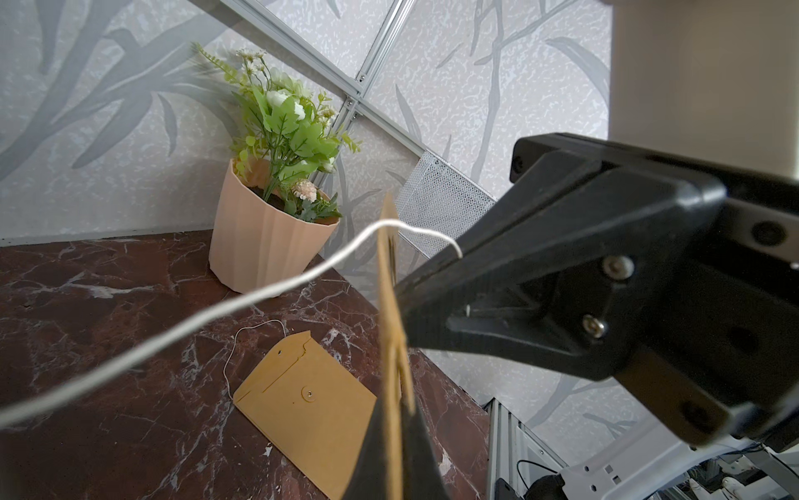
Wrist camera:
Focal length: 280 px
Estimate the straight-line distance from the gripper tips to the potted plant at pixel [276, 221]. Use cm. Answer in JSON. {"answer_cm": 39.2}
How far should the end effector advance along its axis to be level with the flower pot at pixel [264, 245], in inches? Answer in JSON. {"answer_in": 13.4}
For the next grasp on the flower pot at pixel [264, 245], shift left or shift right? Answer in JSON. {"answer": "left"}
